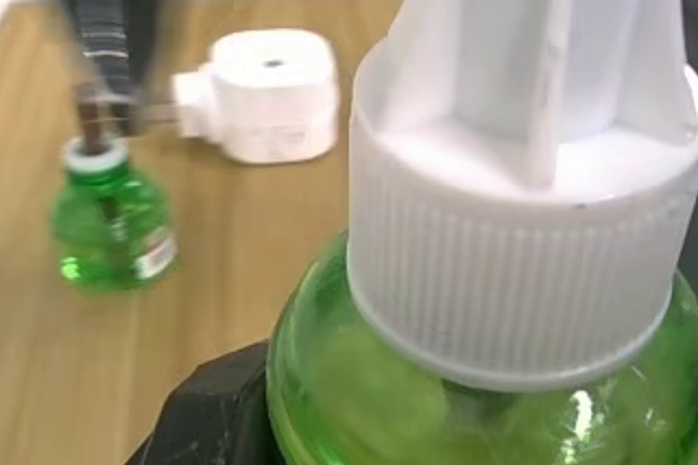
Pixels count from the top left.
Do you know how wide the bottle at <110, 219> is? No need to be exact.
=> 42 millimetres
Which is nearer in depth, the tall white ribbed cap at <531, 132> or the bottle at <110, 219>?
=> The tall white ribbed cap
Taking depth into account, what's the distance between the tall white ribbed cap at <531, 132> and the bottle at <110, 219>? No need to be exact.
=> 280 millimetres
